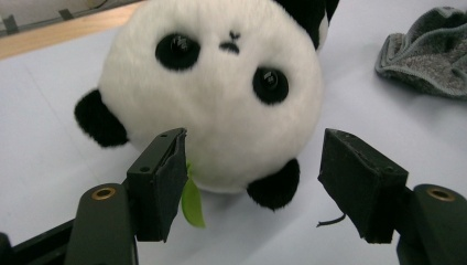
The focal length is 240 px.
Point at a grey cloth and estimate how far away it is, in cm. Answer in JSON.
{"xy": [430, 53], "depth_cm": 23.6}
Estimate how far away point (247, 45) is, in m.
0.122
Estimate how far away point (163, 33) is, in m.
0.128
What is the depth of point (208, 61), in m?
0.121
